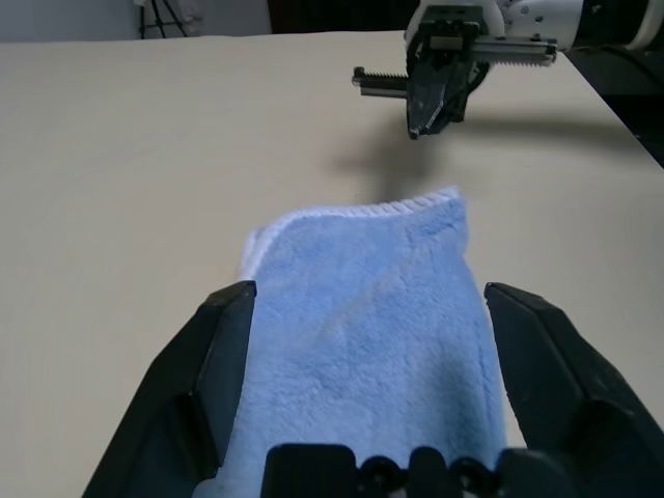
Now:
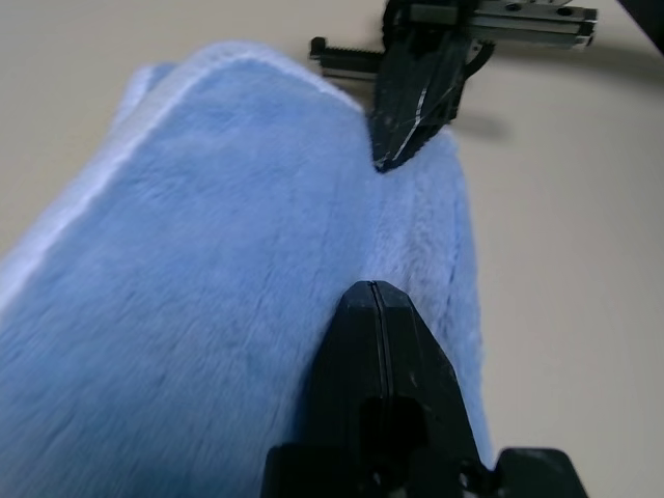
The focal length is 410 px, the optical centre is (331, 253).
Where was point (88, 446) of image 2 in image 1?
out of view
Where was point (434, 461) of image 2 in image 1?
on the gripper
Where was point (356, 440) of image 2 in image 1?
on the gripper
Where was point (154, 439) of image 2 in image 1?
out of view
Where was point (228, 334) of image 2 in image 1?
hidden
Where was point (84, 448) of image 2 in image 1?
out of view
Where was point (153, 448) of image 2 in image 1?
out of view
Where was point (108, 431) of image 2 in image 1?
out of view
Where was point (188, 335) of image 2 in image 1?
hidden
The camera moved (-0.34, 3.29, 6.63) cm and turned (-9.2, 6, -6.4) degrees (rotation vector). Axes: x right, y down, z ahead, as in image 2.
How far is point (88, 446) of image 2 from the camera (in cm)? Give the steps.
In image 1: out of view, so can't triangulate
Depth ≈ 8.0 cm
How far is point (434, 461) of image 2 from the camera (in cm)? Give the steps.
In image 1: it moves with the camera, so can't triangulate
Depth ≈ 6.0 cm
